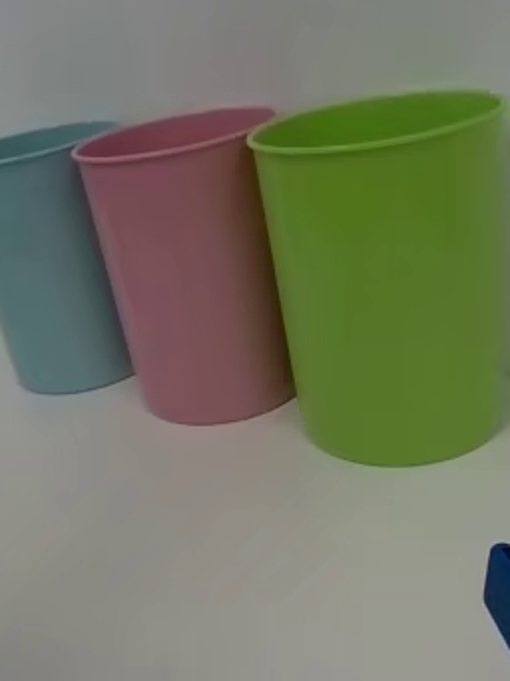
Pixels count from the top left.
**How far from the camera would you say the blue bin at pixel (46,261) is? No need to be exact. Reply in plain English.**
The blue bin at pixel (46,261) is at a depth of 651 mm.

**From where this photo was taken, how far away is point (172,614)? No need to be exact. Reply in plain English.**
The distance between the lens and point (172,614) is 447 mm.

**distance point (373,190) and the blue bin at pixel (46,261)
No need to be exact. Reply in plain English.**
The distance from point (373,190) to the blue bin at pixel (46,261) is 319 mm.

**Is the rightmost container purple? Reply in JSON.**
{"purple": false, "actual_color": "green"}

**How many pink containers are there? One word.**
One

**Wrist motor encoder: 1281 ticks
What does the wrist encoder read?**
The wrist motor encoder reads 1281 ticks.

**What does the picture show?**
Several colorful, open-topped containers stand in a row on a pale surface against a light wall, with part of a dark blue object at the right edge.

